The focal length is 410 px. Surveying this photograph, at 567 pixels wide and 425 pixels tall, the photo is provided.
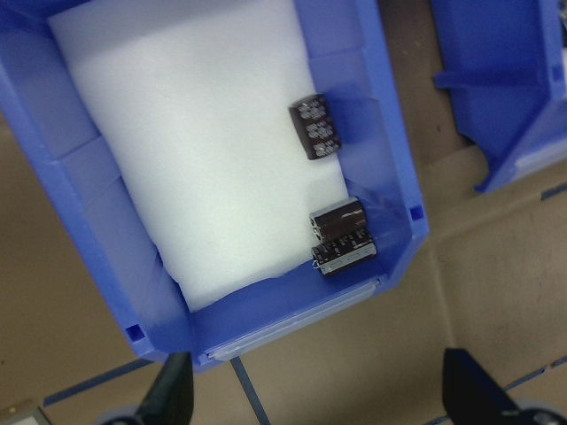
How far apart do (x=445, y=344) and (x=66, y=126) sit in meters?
0.442

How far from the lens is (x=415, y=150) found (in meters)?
0.402

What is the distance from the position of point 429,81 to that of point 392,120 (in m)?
0.168

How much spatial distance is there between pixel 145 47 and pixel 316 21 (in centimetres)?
12.6

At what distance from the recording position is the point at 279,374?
1.446ft

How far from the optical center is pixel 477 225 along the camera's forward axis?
1.447ft

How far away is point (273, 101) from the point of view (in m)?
0.333

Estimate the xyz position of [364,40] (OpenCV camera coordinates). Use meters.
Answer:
(0.044, -0.098, 0.234)

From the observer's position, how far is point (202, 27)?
30.6cm

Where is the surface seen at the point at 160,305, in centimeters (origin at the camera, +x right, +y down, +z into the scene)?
(-9.2, 6.9, 29.9)

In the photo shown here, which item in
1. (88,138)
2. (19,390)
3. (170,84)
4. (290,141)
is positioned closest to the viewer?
(88,138)

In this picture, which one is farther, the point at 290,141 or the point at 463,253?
the point at 463,253

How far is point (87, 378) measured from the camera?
0.397 meters

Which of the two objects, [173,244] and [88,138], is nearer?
[88,138]

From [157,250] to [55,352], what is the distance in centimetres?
15.1

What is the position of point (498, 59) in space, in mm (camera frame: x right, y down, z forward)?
(158, -114, 306)

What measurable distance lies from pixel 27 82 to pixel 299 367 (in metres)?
0.362

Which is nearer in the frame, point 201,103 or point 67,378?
point 201,103

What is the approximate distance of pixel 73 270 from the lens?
0.365 m

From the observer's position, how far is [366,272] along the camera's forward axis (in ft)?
1.115

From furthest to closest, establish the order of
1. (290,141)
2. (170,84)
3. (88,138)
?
(290,141), (170,84), (88,138)

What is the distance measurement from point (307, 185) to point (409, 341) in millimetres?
234

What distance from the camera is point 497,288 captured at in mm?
470
